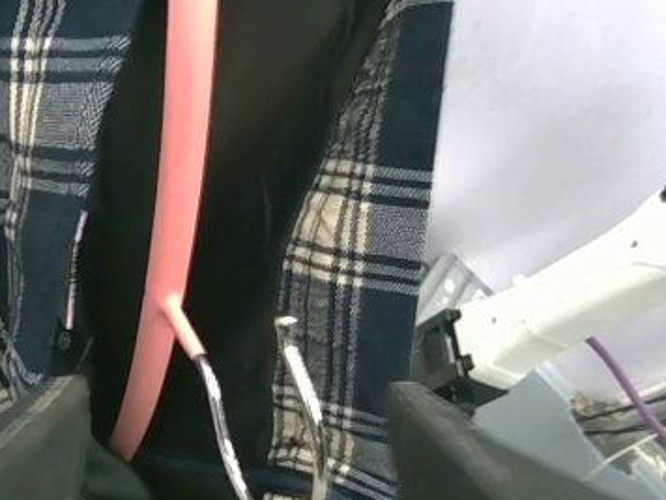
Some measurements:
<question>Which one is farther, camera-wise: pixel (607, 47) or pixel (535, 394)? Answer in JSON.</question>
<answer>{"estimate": "pixel (535, 394)"}</answer>
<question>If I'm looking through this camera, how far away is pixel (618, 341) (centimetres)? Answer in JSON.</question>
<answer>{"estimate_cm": 91.2}</answer>
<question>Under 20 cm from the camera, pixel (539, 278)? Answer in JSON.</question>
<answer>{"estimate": false}</answer>
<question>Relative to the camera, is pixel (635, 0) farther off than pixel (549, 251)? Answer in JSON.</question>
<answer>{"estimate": false}</answer>
